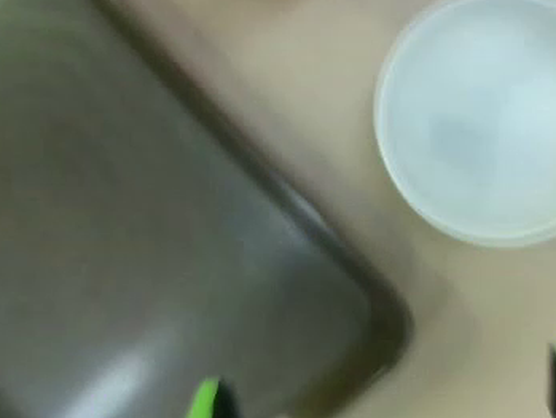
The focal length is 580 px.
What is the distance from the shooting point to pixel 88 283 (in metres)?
0.335

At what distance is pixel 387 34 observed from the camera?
0.276 metres

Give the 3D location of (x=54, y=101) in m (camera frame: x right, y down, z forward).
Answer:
(-0.133, -0.060, 0.321)

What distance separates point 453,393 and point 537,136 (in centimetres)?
14.8

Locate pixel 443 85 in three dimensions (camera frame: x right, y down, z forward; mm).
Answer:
(82, -61, 274)

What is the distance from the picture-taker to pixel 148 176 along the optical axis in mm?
315

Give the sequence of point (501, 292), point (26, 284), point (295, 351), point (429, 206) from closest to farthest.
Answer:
point (429, 206), point (501, 292), point (295, 351), point (26, 284)

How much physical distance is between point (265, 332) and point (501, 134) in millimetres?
164

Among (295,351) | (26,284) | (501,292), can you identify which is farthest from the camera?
(26,284)

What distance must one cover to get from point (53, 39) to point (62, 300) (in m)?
0.156

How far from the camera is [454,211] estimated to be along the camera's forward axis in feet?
0.889

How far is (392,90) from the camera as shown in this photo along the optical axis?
0.267 metres

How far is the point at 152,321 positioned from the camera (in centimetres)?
32.9

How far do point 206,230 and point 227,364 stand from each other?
0.078 meters

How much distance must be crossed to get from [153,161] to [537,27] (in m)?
0.215

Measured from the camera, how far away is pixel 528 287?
0.282 m

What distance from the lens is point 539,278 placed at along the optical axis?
0.918 feet

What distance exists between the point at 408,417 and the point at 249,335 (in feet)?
0.330

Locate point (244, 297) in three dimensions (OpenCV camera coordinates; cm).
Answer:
(-1.9, 4.8, 31.5)

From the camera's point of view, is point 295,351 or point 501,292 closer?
point 501,292

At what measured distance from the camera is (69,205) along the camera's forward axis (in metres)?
0.329

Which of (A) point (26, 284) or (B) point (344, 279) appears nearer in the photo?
(B) point (344, 279)

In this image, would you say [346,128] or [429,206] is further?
[346,128]
